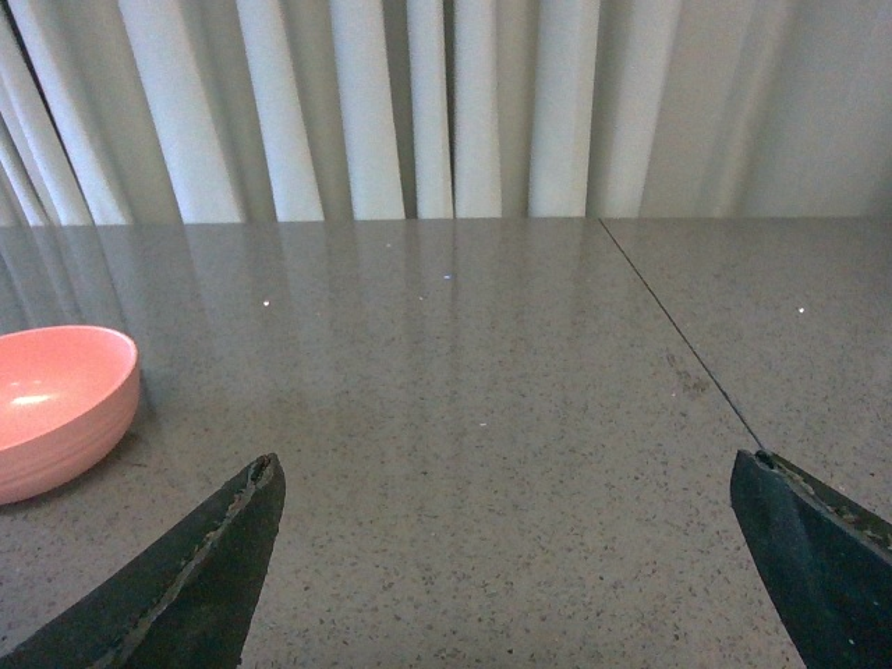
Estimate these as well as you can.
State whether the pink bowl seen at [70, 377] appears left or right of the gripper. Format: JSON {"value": "left"}
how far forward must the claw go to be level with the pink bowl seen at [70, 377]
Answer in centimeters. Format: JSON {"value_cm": 23.4}
